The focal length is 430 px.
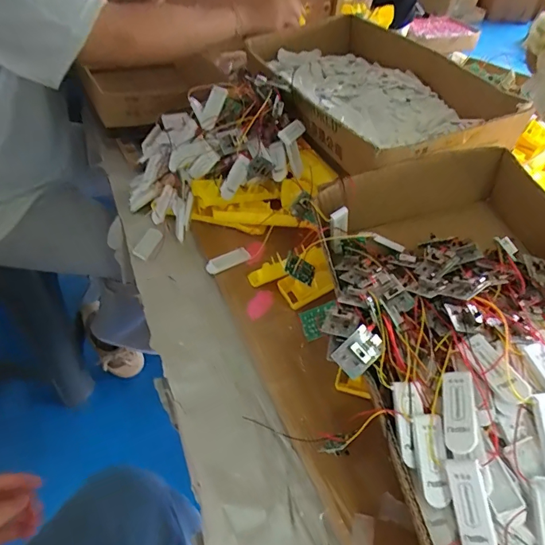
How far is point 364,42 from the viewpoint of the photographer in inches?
30.71

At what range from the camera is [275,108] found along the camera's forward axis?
563 mm

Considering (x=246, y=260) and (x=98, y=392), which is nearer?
(x=246, y=260)

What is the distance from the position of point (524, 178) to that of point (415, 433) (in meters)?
0.295

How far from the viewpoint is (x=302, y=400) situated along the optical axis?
0.440m

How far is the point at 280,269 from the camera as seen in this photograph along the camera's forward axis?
0.511m

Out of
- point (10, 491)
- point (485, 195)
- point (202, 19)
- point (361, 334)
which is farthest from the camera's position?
point (202, 19)

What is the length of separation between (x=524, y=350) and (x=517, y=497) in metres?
0.098

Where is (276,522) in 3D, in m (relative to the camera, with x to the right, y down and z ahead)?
(0.004, 0.208, 0.355)

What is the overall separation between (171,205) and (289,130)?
0.188 metres

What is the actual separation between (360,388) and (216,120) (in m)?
0.382

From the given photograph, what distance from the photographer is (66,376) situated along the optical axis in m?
1.249

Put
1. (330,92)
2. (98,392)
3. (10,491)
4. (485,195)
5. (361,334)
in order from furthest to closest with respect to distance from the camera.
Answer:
(98,392)
(330,92)
(485,195)
(10,491)
(361,334)

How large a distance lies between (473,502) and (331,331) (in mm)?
144

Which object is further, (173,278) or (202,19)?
(202,19)

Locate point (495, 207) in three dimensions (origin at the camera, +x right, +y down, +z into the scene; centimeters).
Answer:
(25.1, -7.3, 47.9)

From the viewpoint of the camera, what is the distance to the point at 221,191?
0.532 m

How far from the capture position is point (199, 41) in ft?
2.684

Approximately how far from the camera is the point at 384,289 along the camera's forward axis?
36.6 cm

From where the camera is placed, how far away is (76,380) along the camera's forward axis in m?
1.243

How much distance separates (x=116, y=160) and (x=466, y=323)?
0.647m

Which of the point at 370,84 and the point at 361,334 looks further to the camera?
the point at 370,84

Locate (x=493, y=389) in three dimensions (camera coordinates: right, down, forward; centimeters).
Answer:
(15.3, 8.1, 29.5)
